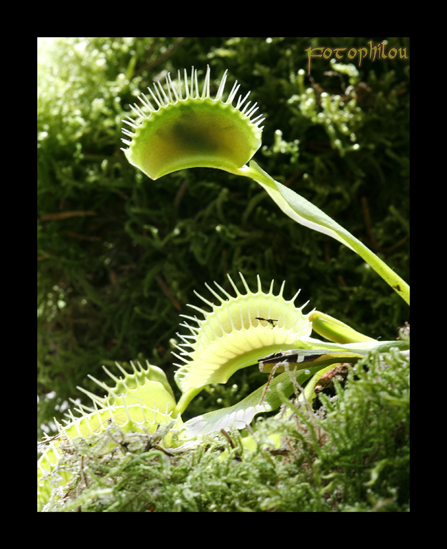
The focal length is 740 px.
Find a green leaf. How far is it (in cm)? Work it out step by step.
Position in the image: (248, 405)
Opposite edges: (187, 435), (323, 366)
Apparent size = sqrt((323 - 187)^2 + (435 - 366)^2) = 153 px
True size ≈ 2.7 cm
Depth = focal length * true size / apparent size = 740 * 2.7 / 153 = 13.1 cm
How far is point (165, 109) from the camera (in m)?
0.128
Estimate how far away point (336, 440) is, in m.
0.110
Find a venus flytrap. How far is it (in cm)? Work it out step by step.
Position in the image: (230, 318)
Opposite edges: (196, 441), (237, 88)
Apparent size = sqrt((237 - 196)^2 + (441 - 88)^2) = 355 px
True size ≈ 6.4 cm
Depth = focal length * true size / apparent size = 740 * 6.4 / 355 = 13.3 cm
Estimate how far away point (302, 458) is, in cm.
11.3
